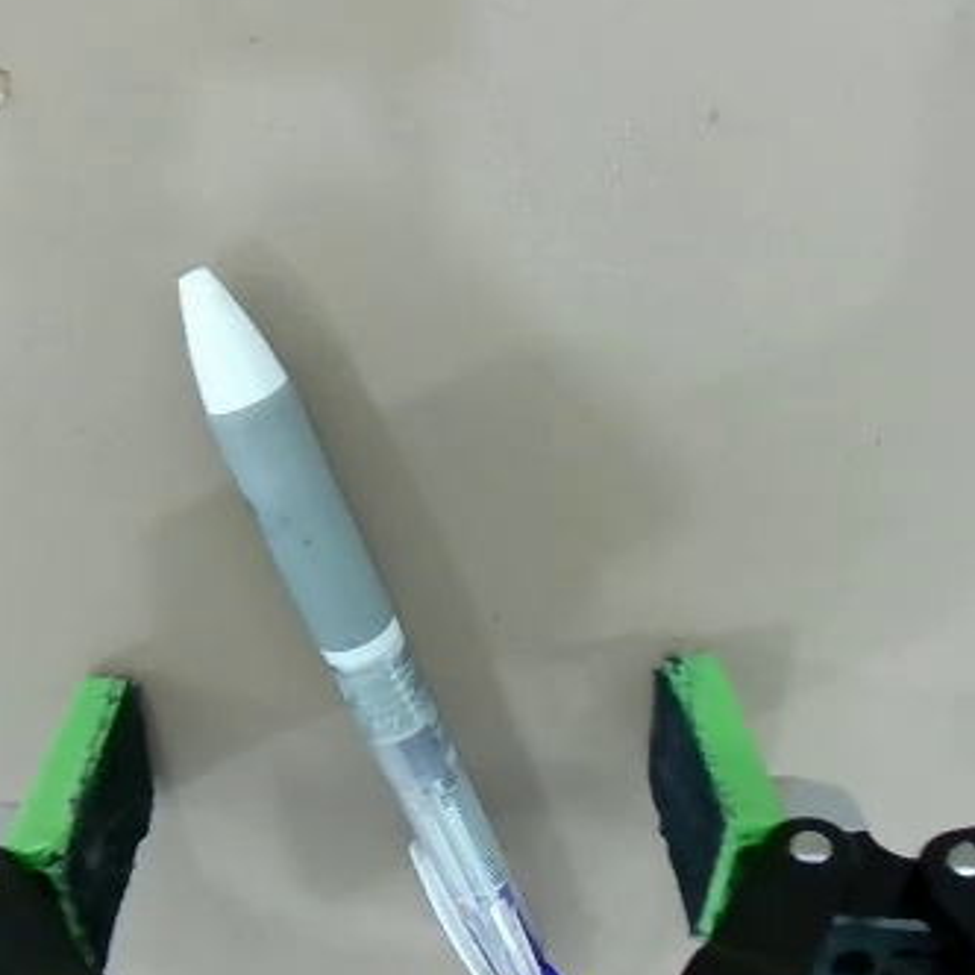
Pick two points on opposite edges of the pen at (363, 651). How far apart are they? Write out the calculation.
Physical size ≈ 1.0 cm
Opposite edges: (331, 666), (403, 633)
Size in pixels = √((403 − 331)² + (666 − 633)²) = 79 px
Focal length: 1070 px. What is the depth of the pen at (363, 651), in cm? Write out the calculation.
Depth = focal length × physical size / size in pixels = 1070 × 1.0 / 79 = 13.5 cm
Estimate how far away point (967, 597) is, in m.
0.147
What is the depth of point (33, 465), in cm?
13.4
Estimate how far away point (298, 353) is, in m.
0.130
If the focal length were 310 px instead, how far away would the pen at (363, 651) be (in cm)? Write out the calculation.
Depth = focal length × physical size / size in pixels = 310 × 1.0 / 79 = 3.9 cm
